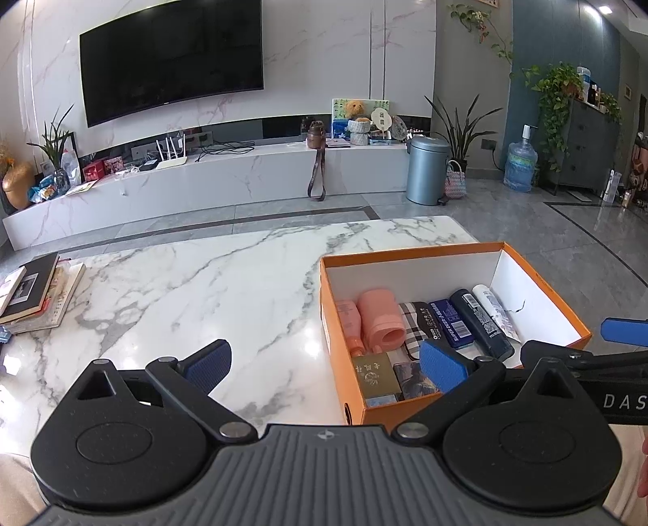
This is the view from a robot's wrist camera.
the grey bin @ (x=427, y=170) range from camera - 1.70m
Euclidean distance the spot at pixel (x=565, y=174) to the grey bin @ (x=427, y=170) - 1.77m
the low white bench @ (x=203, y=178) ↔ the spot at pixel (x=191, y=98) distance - 0.53m
